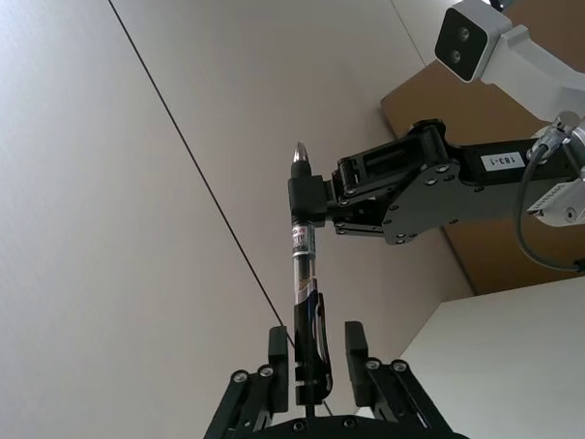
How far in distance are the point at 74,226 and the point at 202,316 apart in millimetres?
203

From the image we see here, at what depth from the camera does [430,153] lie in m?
0.17

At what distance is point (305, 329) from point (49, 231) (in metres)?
0.41

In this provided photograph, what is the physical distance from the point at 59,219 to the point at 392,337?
61.8 cm

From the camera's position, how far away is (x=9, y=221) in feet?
1.42

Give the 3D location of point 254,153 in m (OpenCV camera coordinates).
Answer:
(-0.068, -0.119, 0.687)

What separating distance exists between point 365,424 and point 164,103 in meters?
0.59

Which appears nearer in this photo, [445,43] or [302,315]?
[302,315]

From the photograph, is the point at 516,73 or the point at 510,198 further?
the point at 516,73

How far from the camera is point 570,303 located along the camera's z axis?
2.253ft

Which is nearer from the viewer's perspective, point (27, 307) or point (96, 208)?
point (27, 307)

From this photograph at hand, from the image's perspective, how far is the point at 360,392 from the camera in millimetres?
150

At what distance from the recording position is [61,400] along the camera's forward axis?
41.5cm

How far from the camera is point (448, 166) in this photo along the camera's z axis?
166 millimetres

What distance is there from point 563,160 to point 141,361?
0.48m

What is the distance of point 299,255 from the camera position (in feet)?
0.59

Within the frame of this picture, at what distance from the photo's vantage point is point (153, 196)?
0.55 m

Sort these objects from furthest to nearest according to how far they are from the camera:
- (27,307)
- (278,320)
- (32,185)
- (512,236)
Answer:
1. (512,236)
2. (278,320)
3. (32,185)
4. (27,307)

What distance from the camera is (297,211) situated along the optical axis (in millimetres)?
186

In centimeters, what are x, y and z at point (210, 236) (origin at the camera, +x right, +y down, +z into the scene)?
(-12.5, 2.6, 58.7)

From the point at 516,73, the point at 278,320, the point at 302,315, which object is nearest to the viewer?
the point at 302,315

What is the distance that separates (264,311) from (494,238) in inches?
24.49

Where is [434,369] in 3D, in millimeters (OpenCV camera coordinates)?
(245, 259, 652)
